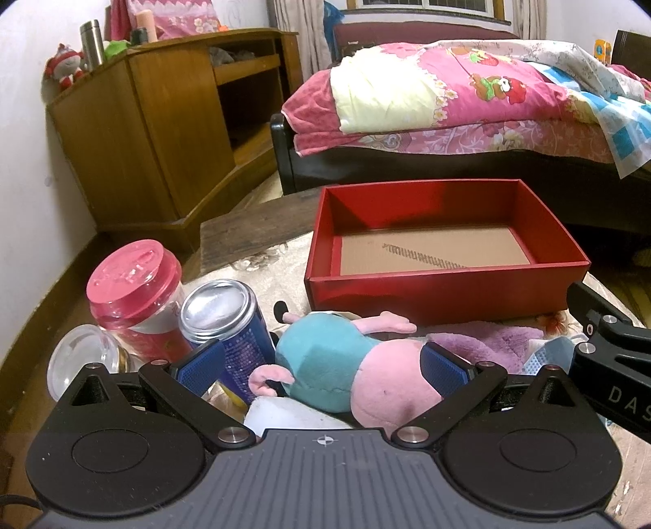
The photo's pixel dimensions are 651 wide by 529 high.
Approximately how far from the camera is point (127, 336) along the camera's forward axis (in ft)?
0.605

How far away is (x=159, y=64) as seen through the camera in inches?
22.27

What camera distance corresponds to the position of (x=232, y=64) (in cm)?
87.6

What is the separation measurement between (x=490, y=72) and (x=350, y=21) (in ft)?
8.536

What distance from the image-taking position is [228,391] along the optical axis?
0.222 meters

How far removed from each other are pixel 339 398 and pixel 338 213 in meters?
0.278

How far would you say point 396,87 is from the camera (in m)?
0.440

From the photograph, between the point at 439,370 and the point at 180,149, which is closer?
the point at 439,370

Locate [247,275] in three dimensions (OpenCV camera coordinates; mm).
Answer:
(-100, 2, 386)

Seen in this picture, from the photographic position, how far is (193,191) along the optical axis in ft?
2.725

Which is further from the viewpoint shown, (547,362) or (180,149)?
(180,149)

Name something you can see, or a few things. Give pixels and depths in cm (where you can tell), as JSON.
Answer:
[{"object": "pink-lidded jar", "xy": [134, 289], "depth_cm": 17.4}, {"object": "empty red box", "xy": [443, 280], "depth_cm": 24.7}, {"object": "blue can", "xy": [232, 325], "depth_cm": 17.6}, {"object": "glass", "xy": [77, 362]}, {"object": "purple soft cloth", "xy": [488, 342], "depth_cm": 25.3}]

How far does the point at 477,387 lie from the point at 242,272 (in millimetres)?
351

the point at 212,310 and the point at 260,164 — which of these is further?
the point at 260,164

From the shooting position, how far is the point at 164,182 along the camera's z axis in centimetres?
72.0

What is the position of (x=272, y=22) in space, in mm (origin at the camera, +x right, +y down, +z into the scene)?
(-491, -2345, 2085)

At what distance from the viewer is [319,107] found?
0.501 metres

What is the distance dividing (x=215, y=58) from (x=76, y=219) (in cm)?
74.9
